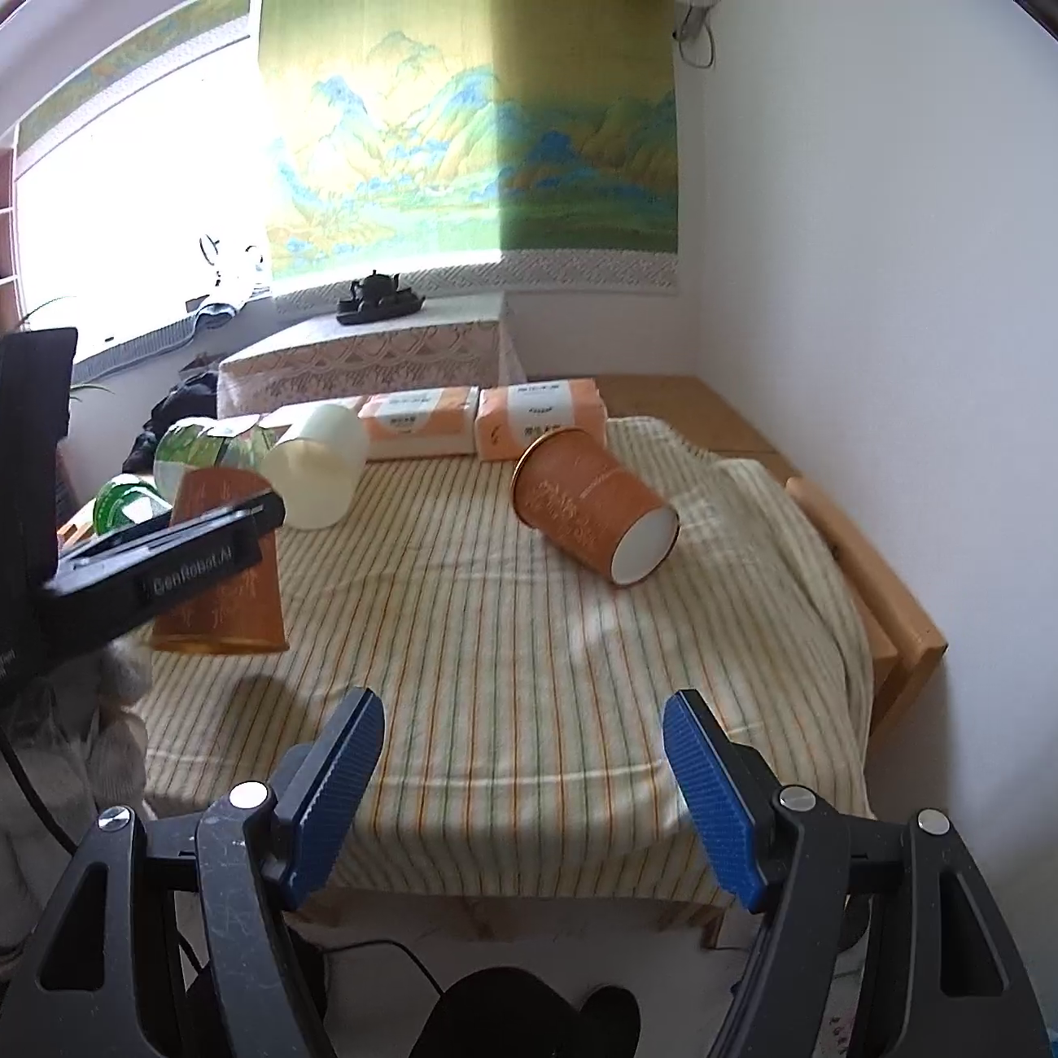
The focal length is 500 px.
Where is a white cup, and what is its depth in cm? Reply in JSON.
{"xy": [313, 468], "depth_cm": 33.4}
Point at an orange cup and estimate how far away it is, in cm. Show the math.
Pixel: (570, 490)
Opposite edges: (526, 451), (657, 566)
Size in pixels = √((657 − 526)² + (566 − 451)²) = 174 px
Physical size ≈ 10.5 cm
Depth = focal length × physical size / size in pixels = 500 × 10.5 / 174 = 30.2 cm
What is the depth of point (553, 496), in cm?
28.7
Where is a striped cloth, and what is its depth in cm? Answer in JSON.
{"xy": [521, 681], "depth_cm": 24.0}
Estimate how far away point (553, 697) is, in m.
0.232
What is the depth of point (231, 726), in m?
0.215
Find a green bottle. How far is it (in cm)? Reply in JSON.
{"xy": [128, 501], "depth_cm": 29.8}
